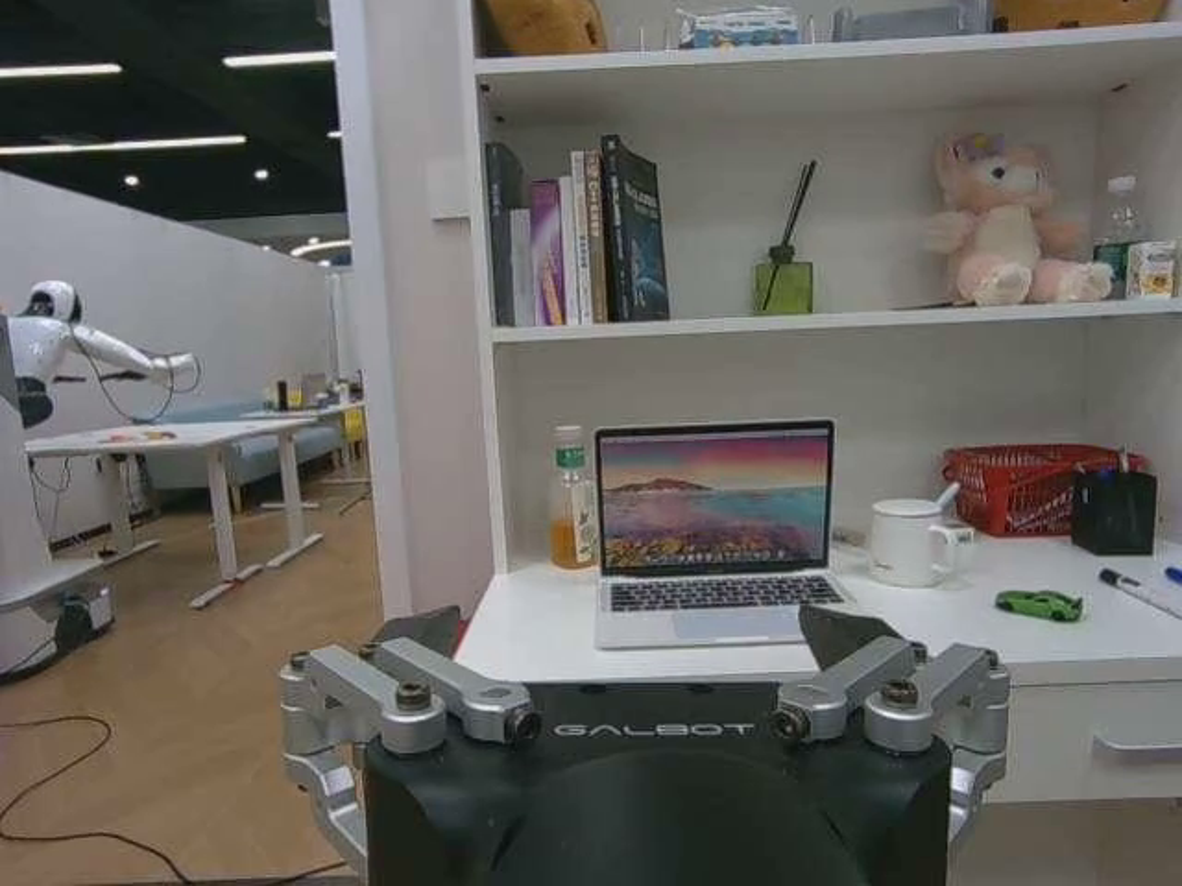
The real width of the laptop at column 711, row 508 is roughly 293 millimeters.
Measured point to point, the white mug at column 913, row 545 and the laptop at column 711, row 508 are 250 millimeters apart.
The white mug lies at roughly 897 millimeters from the camera.
